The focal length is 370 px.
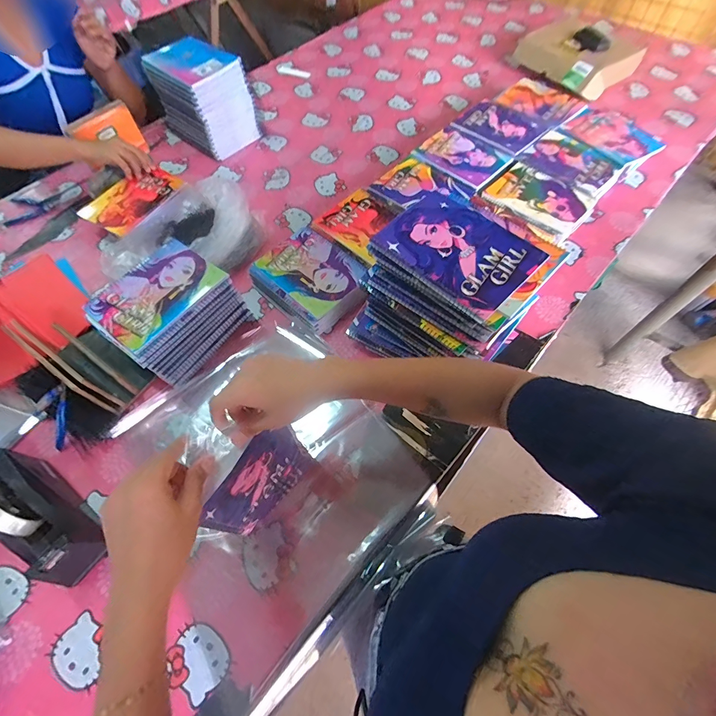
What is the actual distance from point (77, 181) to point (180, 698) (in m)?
1.170

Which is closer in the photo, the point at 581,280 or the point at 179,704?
the point at 179,704

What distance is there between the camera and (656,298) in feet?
6.868

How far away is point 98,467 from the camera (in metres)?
0.611

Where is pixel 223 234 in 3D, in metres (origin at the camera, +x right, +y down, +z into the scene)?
(-0.275, -0.252, 0.754)

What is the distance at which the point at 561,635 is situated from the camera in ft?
0.678

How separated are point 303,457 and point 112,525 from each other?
319 mm

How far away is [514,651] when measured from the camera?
0.224 metres

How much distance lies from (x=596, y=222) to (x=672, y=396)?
1324 millimetres

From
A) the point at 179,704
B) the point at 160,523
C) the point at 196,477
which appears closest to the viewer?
the point at 160,523

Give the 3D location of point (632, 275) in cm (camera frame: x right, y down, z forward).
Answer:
(151.6, -45.3, 203.6)

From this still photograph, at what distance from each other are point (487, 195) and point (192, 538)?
0.852m

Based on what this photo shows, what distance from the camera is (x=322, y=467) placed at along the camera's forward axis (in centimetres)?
60.3

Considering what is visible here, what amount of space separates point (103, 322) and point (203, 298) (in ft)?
0.539

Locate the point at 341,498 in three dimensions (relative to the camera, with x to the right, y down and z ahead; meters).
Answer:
(-0.026, 0.223, 0.585)

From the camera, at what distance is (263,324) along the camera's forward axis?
2.423 feet

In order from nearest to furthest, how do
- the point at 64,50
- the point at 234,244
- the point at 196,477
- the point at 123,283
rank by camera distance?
the point at 196,477 < the point at 123,283 < the point at 234,244 < the point at 64,50

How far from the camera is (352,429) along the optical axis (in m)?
0.626

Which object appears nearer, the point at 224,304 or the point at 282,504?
the point at 282,504

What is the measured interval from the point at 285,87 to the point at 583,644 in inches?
57.28

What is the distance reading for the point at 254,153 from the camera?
102.4cm

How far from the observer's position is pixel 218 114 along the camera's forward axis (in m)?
0.914
